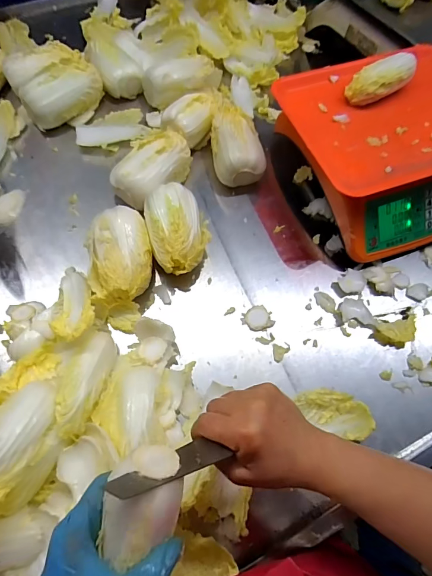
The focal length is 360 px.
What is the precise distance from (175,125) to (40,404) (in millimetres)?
433

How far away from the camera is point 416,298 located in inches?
20.03

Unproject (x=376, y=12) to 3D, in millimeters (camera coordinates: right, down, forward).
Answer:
(290, -498, 647)

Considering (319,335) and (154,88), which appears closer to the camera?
(319,335)

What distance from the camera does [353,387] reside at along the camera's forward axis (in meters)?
0.459

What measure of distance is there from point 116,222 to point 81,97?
0.928 ft

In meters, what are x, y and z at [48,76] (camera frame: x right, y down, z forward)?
(-0.265, -0.335, 0.568)

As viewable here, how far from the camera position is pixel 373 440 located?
0.437m

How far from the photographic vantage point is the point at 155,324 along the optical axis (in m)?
0.447

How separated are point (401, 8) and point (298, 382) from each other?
2.164 ft

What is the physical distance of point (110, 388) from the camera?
0.423 metres

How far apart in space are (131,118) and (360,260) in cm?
44.1

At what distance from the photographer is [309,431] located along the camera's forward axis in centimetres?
31.0

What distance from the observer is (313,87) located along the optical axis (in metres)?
0.529

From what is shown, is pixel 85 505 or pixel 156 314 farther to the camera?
pixel 156 314

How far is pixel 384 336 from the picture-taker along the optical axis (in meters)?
0.483

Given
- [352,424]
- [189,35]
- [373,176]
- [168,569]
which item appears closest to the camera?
[168,569]

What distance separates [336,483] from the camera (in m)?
0.289

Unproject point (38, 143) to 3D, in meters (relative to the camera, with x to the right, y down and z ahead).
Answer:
(-0.302, -0.246, 0.609)

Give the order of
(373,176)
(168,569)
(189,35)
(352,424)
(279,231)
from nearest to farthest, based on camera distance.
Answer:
(168,569) → (352,424) → (373,176) → (279,231) → (189,35)

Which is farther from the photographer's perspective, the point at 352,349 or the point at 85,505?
the point at 352,349

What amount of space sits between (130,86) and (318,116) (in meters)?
0.341

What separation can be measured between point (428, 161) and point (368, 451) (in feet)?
1.229
